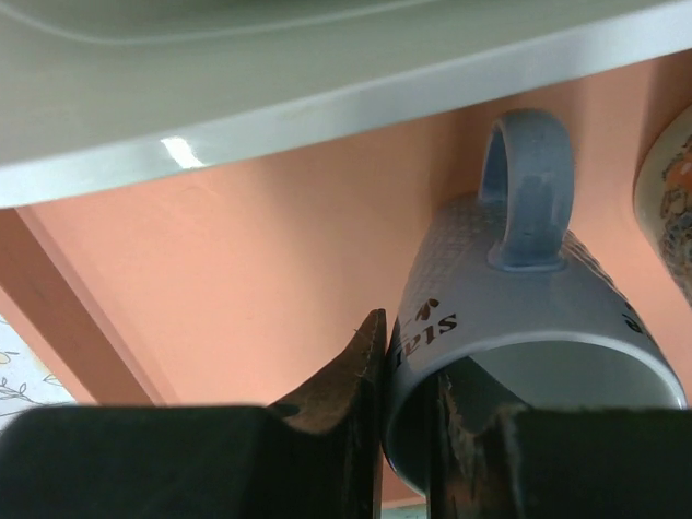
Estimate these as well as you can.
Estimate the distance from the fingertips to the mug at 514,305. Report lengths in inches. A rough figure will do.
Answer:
~2 inches
